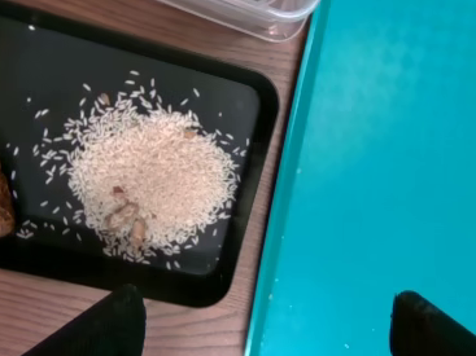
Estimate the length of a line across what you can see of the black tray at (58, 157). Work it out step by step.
True span: about 19.8 cm
Endpoints: (35, 273), (86, 25)
Apparent span = sqrt((86 - 35)^2 + (273 - 25)^2) = 253 px
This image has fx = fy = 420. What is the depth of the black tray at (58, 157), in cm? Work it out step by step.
Depth = focal length * true span / apparent span = 420 * 19.8 / 253 = 32.9 cm
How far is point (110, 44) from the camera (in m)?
0.322
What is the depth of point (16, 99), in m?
0.321
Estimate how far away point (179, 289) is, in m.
0.350
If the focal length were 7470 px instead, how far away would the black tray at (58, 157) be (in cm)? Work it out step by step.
Depth = focal length * true span / apparent span = 7470 * 19.8 / 253 = 584.6 cm
